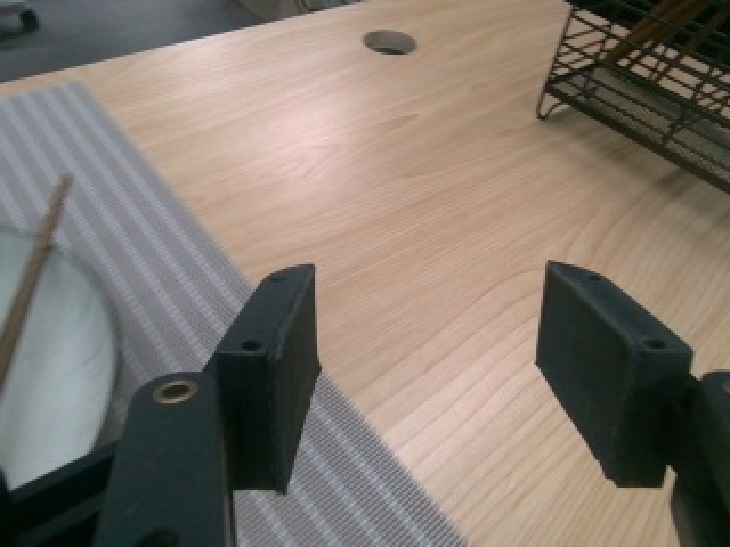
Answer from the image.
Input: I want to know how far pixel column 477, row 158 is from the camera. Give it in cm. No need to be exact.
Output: 34 cm
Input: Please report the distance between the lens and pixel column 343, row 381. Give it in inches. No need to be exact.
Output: 9 in
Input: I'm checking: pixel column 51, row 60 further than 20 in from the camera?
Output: Yes
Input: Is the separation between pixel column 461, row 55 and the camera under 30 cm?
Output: No
